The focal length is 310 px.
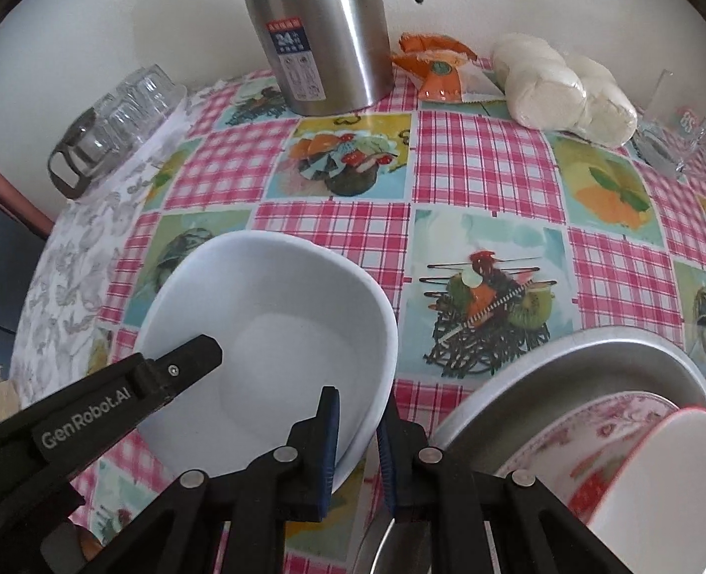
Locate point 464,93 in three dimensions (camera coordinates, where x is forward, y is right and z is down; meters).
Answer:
(0.238, 0.105, -0.189)

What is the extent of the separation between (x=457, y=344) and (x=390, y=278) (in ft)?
0.193

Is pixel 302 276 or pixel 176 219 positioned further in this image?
pixel 176 219

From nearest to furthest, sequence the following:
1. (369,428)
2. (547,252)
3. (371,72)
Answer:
1. (369,428)
2. (547,252)
3. (371,72)

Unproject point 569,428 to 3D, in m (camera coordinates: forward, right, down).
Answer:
(0.096, 0.093, 0.058)

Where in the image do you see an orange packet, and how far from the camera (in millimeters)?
(440,67), 227 millimeters

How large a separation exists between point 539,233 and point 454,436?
0.537 feet

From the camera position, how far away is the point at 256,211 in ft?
0.782

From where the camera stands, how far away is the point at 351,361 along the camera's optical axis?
0.481ft

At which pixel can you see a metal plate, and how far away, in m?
(572, 363), 0.102 m

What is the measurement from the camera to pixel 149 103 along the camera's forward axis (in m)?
0.327

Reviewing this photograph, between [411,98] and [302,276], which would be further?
[411,98]

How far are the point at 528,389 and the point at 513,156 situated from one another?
20.3 centimetres

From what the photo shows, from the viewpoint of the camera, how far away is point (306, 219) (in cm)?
22.5

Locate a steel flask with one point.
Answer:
[328,40]

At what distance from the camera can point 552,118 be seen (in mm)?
208

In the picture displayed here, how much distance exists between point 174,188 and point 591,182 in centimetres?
40.7

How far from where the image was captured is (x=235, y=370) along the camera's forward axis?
0.153m

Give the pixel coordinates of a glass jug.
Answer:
[114, 119]

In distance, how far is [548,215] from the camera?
193 mm

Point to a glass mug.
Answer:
(686, 139)

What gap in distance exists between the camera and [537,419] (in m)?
0.098
